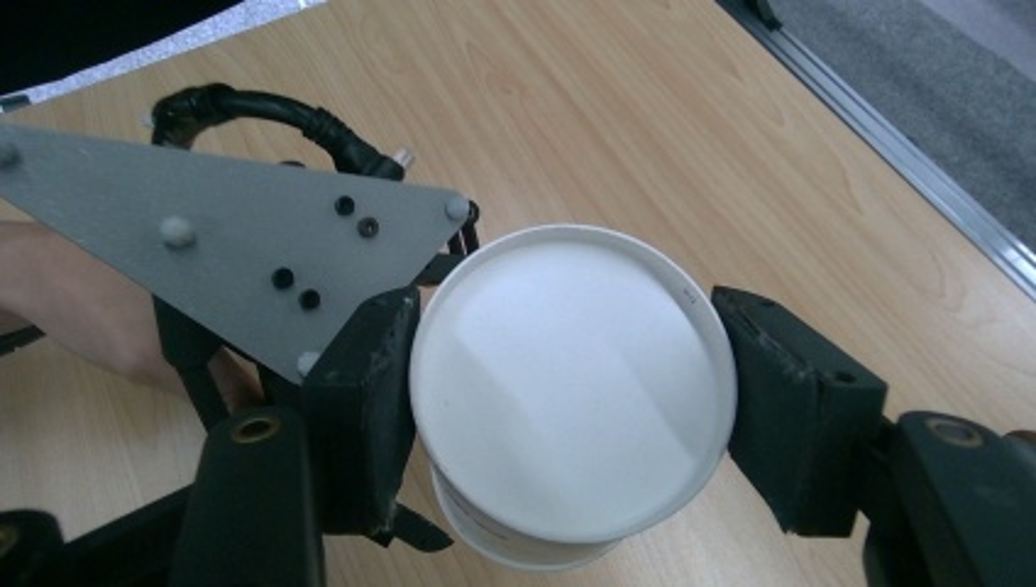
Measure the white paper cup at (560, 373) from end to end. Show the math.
True span ≈ 5.0 cm
Opposite edges: (495, 243), (639, 531)
Apparent span = sqrt((639 - 495)^2 + (531 - 243)^2) = 322 px
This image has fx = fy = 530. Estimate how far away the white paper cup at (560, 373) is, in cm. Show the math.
Depth = focal length * true span / apparent span = 530 * 5.0 / 322 = 8.2 cm
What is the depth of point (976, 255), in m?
0.34
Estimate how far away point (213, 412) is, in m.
0.15
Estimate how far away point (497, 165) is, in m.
0.37
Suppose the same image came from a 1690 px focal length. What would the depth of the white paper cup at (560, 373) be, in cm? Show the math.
Depth = focal length * true span / apparent span = 1690 * 5.0 / 322 = 26.2 cm
